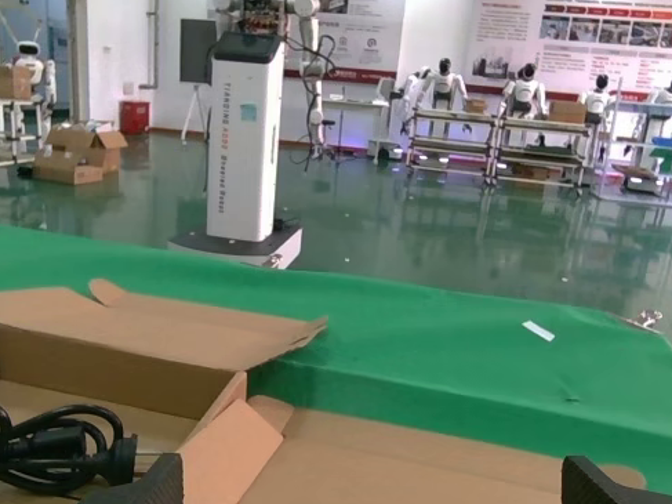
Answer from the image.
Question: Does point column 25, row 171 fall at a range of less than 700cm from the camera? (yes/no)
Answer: yes

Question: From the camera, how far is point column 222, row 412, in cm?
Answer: 38.4cm

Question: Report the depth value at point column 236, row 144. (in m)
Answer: 2.542m

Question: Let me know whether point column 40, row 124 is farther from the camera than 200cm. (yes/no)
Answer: yes

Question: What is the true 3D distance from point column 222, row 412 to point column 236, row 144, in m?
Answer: 2.279m

